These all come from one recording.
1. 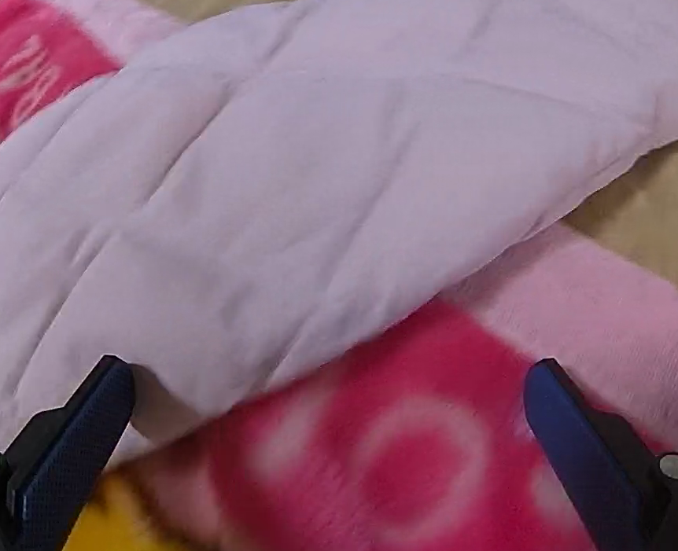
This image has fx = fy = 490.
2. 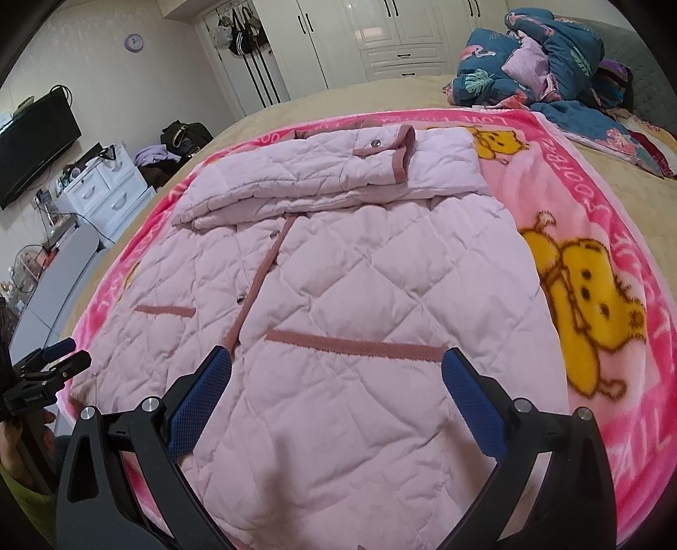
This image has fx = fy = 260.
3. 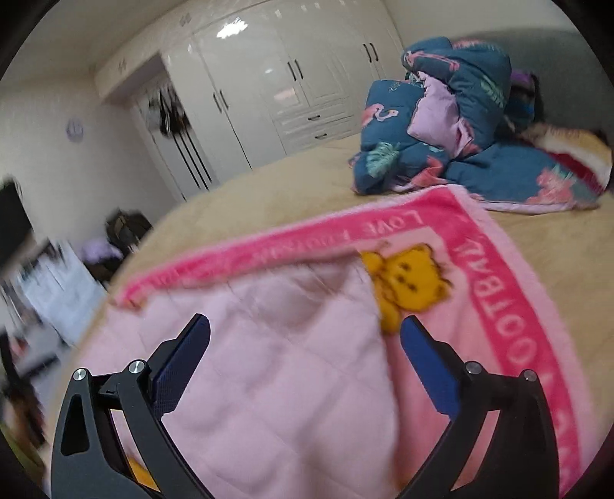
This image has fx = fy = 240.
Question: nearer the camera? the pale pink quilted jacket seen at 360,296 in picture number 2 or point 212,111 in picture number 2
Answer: pale pink quilted jacket seen at 360,296 in picture number 2

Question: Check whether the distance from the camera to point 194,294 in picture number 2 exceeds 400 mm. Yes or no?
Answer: no

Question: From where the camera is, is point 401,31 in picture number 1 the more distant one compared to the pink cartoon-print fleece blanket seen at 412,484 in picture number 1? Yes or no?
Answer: yes

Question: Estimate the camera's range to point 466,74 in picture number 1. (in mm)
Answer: 130

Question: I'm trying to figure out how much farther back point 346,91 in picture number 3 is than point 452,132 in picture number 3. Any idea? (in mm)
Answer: 1427

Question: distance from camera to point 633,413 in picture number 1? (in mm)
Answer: 97

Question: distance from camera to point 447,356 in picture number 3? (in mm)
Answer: 71

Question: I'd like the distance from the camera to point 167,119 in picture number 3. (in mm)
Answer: 2362

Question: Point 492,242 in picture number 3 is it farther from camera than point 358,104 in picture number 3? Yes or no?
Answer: no

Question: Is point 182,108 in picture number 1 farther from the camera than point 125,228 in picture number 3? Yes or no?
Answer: no

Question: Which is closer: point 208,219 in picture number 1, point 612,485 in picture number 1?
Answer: point 612,485 in picture number 1

